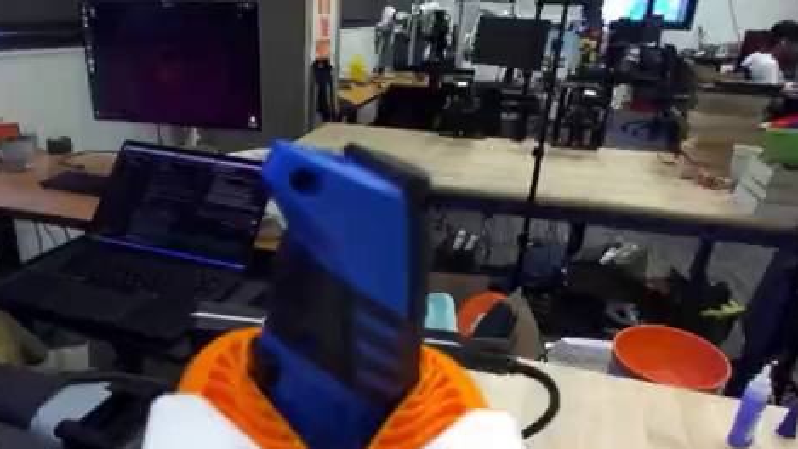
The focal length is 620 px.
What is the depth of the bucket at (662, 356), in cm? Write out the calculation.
Physical size: about 16.6 cm
Edges: (613, 345), (730, 368)
Size in the image = sqrt((730 - 613)^2 + (368 - 345)^2) = 119 px
Depth = focal length * physical size / size in the image = 620 * 16.6 / 119 = 86.5 cm
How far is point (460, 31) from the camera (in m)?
3.92
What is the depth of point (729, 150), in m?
1.95
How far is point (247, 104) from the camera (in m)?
1.67
